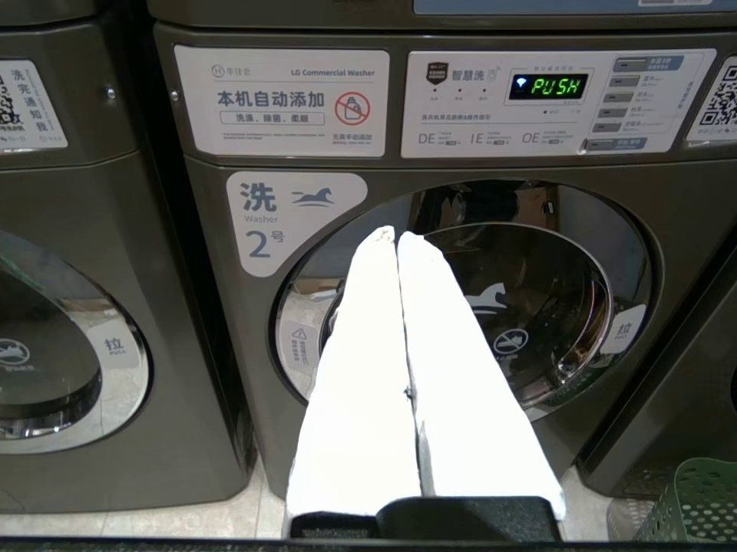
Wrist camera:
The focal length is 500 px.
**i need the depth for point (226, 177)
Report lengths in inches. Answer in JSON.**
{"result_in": 20.4}

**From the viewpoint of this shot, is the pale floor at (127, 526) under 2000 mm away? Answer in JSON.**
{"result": true}

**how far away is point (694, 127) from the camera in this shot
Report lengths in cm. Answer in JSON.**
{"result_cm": 52.0}

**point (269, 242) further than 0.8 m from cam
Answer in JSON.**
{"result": false}

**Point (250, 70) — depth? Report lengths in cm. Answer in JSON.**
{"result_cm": 44.0}

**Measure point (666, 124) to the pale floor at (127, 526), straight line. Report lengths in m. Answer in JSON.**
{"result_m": 1.196}

